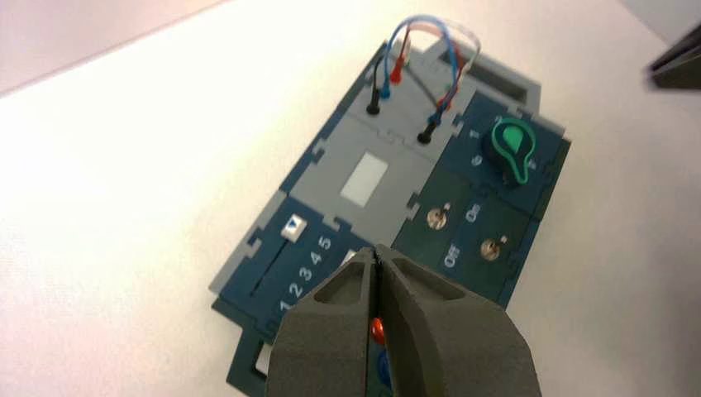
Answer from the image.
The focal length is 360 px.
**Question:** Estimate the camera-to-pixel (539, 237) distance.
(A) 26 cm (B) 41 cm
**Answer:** B

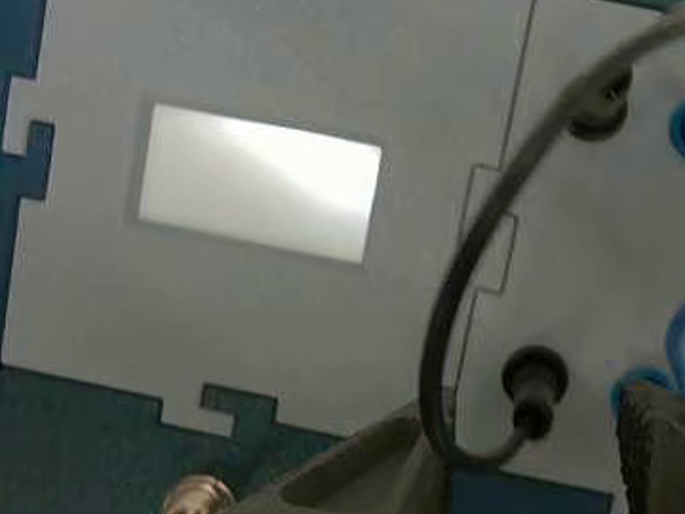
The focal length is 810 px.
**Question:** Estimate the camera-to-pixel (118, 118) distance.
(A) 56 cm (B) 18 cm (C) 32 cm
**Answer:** B

